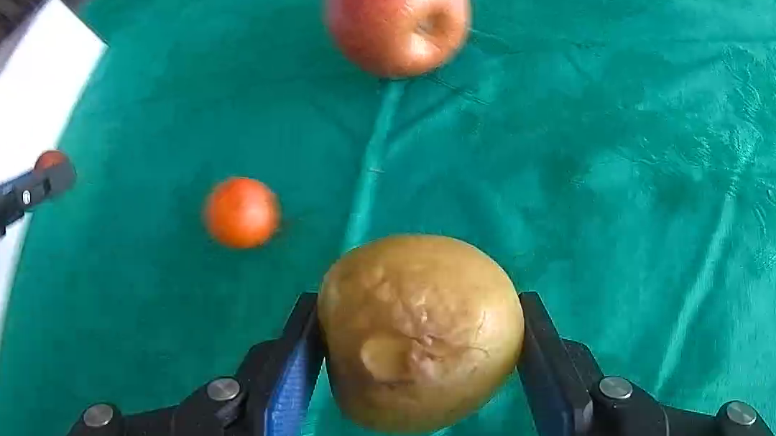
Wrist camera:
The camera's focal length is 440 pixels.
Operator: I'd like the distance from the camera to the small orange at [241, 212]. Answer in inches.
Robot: Somewhere near 7.1 in.
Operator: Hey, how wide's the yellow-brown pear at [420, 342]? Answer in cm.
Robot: I'd say 4.4 cm.
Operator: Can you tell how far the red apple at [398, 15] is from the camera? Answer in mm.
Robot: About 181 mm from the camera.
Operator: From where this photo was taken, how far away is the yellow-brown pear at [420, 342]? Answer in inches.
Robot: About 3.3 in from the camera.
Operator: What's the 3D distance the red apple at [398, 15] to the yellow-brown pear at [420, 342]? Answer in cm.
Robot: It's about 14.5 cm.
